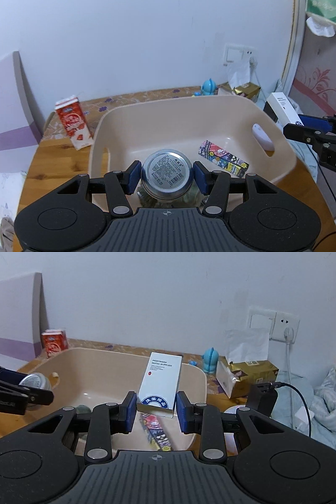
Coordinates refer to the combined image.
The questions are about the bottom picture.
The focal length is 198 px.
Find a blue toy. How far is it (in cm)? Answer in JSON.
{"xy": [211, 360], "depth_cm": 50.0}
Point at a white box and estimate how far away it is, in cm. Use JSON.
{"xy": [160, 383], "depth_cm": 14.2}
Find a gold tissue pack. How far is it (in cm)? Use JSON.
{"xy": [250, 377], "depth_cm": 39.9}
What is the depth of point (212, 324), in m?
0.572
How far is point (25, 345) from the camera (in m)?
0.718
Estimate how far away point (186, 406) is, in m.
0.105
